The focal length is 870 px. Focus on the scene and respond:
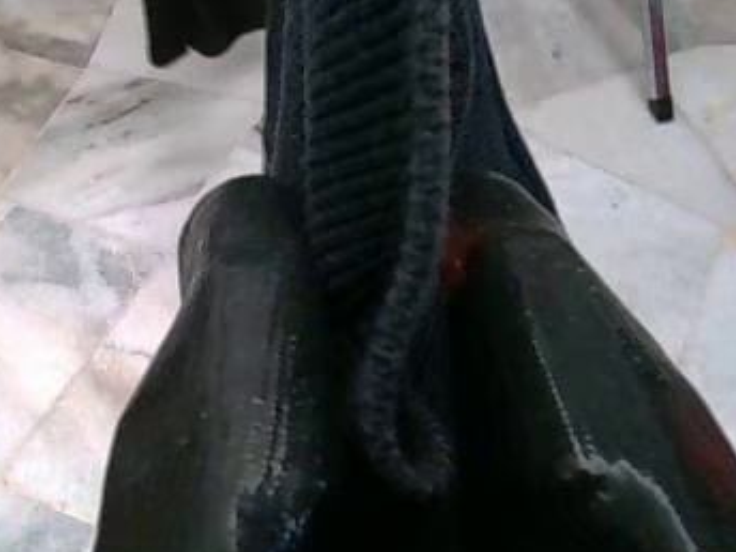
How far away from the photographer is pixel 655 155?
3.645 ft

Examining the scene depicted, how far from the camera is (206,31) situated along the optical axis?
1.003 meters

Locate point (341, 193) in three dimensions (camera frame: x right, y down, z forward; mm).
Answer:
(-2, -6, 67)

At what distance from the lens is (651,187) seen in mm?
1078

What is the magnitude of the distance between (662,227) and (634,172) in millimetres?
92

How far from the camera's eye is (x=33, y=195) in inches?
45.52

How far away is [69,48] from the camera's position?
137.7cm

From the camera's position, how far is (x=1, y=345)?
98.9 centimetres

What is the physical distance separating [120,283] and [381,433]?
102.4 centimetres

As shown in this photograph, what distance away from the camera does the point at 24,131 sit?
1.248m

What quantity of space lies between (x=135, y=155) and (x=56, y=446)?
0.461 metres

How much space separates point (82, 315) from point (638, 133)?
0.734 metres

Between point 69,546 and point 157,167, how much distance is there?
542 mm

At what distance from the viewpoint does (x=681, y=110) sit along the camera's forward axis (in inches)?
45.77

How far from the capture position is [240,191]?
0.079 metres

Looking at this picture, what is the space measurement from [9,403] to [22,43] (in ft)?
2.417

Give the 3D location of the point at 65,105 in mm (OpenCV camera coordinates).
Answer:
(-468, -264, 1282)

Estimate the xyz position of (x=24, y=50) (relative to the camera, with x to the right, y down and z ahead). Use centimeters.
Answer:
(-58.0, -38.3, 139.0)
